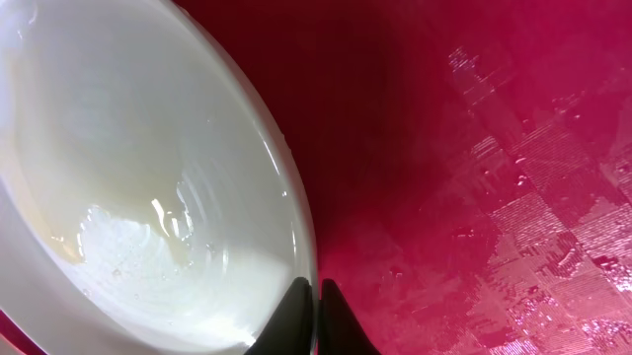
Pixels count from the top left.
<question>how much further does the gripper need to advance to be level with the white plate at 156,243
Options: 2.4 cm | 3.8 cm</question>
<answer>3.8 cm</answer>
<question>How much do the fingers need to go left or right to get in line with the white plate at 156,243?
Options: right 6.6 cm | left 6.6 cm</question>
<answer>left 6.6 cm</answer>
